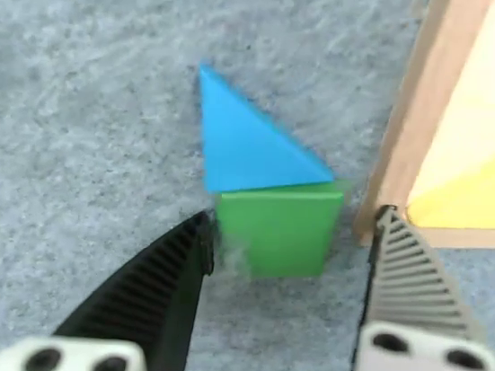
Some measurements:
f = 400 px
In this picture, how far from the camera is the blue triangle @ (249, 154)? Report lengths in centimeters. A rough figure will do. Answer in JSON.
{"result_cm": 10}
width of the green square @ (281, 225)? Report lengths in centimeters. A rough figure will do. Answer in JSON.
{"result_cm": 3}
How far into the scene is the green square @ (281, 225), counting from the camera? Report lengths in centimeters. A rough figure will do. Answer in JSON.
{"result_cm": 11}
